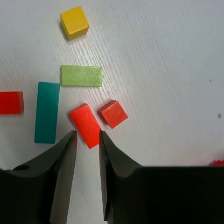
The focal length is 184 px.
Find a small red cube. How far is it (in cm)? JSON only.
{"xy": [112, 114], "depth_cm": 22.2}
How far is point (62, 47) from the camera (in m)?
0.227
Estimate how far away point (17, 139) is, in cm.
23.3
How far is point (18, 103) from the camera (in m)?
0.205
